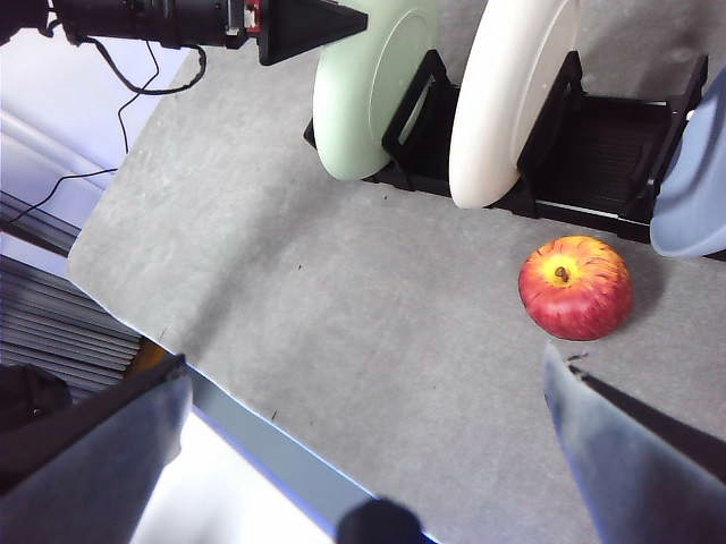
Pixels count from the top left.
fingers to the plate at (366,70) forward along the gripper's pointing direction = 0.318 m
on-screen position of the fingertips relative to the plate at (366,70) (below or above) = below
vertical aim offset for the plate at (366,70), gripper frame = up: 0.073 m
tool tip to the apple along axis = 0.194 m
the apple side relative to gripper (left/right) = right
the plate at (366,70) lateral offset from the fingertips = left: 0.003 m
